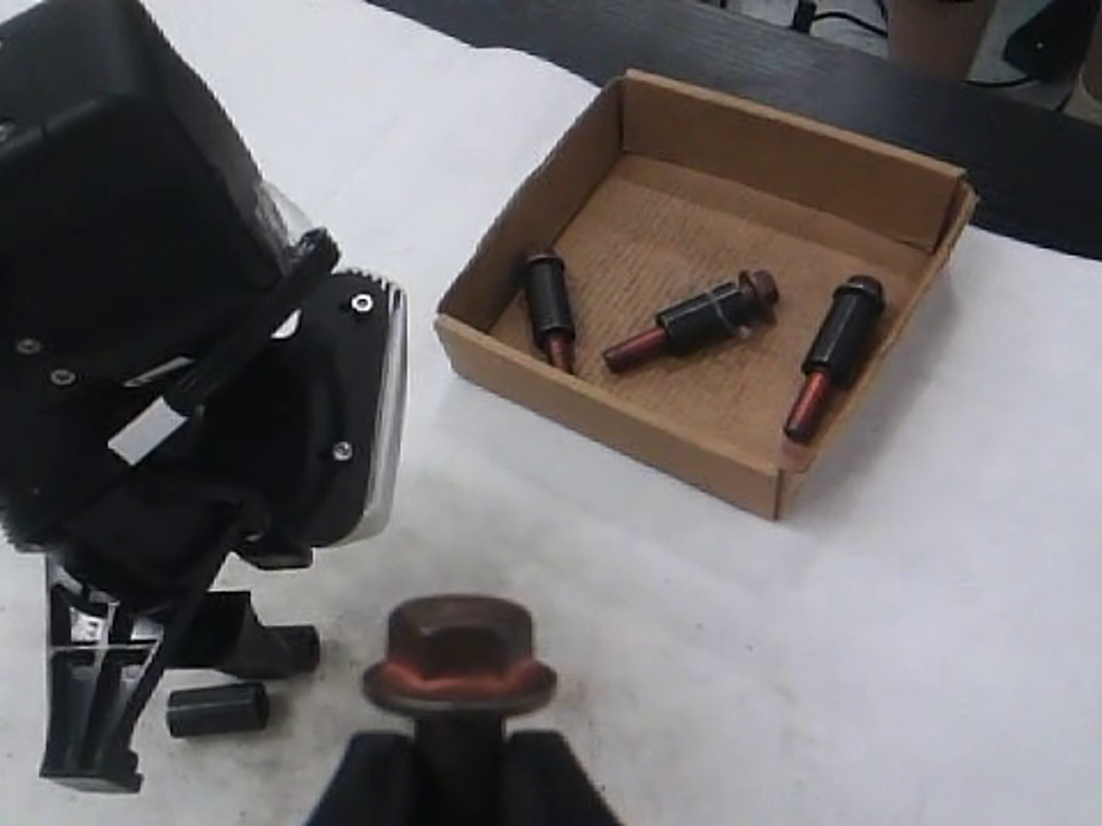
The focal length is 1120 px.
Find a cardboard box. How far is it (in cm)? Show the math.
Pixel: (873, 196)
Opposite edges: (615, 448), (775, 112)
Span in the image = sqrt((775 - 615)^2 + (448 - 112)^2) = 372 px
True span: about 15.7 cm
Distance = focal length * true span / span in the image = 1120 * 15.7 / 372 = 47.3 cm
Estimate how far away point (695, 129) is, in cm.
49.1
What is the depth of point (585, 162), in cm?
50.0
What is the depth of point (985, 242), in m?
0.47
